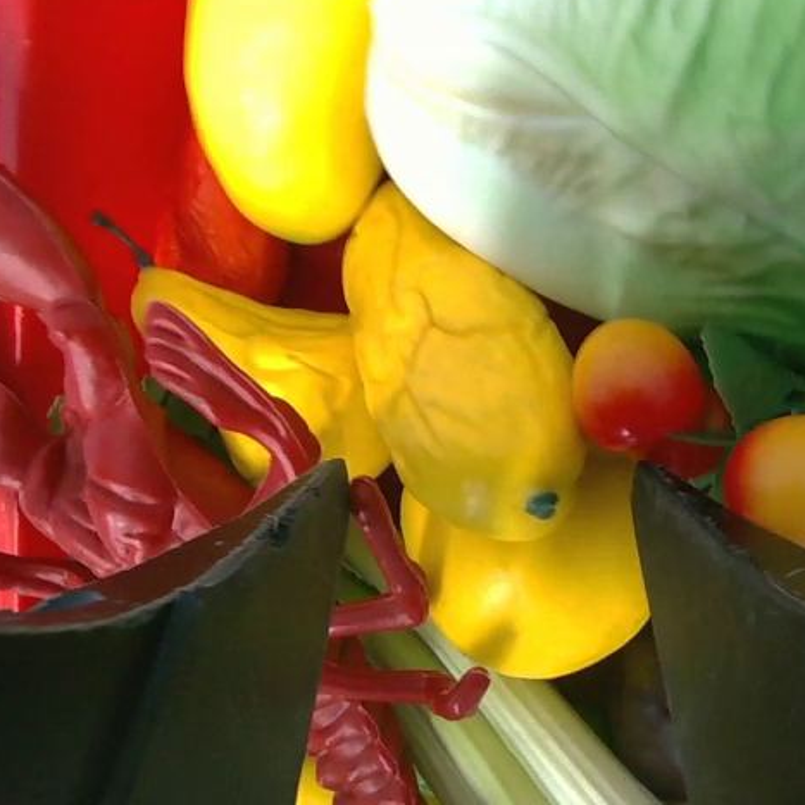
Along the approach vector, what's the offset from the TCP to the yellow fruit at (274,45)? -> It's 0.086 m.
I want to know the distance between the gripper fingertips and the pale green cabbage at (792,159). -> That's about 0.085 m.
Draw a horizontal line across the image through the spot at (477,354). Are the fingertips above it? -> No.
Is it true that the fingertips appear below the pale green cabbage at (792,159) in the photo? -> Yes.
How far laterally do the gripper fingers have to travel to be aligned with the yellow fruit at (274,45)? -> Maybe 0.052 m left.
